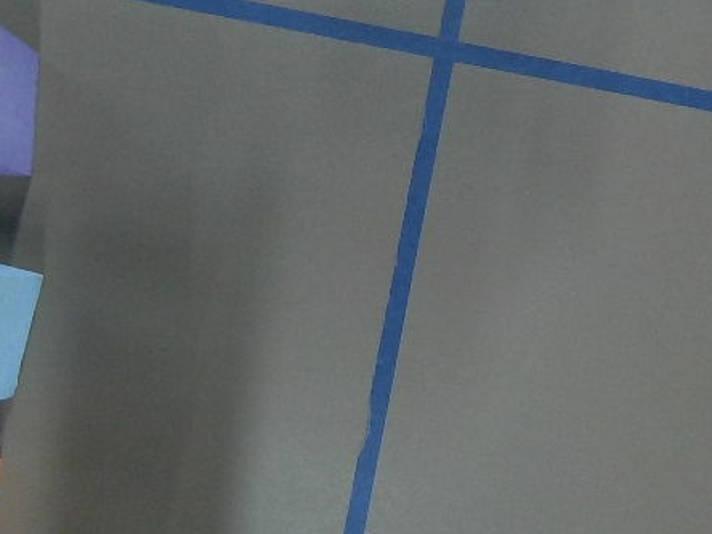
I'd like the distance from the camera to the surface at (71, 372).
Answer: 368 mm.
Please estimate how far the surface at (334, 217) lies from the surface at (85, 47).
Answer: Close to 149 mm.
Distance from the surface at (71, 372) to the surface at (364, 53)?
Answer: Estimated: 216 mm.
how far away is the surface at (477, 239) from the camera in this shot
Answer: It's 374 mm away.
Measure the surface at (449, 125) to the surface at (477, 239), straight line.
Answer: I'd say 59 mm.
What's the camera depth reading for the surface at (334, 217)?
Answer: Close to 372 mm.
